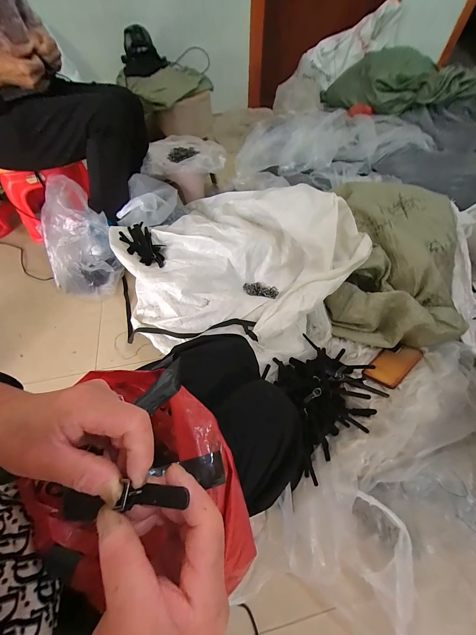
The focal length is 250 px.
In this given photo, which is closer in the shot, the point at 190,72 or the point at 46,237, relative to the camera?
the point at 46,237

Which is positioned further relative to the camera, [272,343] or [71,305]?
[71,305]

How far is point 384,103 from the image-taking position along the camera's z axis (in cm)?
142.0

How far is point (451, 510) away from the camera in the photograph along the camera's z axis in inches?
18.69

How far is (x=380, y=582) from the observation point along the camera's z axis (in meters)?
0.476

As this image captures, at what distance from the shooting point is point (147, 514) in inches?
6.31

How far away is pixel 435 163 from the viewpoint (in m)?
1.060

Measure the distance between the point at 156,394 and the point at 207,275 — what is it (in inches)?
20.48

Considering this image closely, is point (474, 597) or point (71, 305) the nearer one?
point (474, 597)

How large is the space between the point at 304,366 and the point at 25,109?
3.649ft

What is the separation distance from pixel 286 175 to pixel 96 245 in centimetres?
86.5

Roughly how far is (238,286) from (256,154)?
693mm

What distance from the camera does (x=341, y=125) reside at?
3.678 feet

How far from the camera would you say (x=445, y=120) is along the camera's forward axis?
4.267ft

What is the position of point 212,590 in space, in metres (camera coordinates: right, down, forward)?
(-0.012, 0.133, 0.122)

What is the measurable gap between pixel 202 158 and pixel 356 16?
1422mm

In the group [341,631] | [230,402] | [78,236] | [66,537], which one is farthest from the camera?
[78,236]

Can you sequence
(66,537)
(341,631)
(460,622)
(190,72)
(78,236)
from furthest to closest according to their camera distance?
(190,72), (78,236), (341,631), (460,622), (66,537)

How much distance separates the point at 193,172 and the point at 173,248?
440mm

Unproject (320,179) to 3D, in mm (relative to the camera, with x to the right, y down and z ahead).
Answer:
(347, -582, 1058)

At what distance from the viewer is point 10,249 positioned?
102.4 centimetres

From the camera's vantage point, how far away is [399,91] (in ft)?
4.531

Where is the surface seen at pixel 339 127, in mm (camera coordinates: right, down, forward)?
(459, -853, 1131)
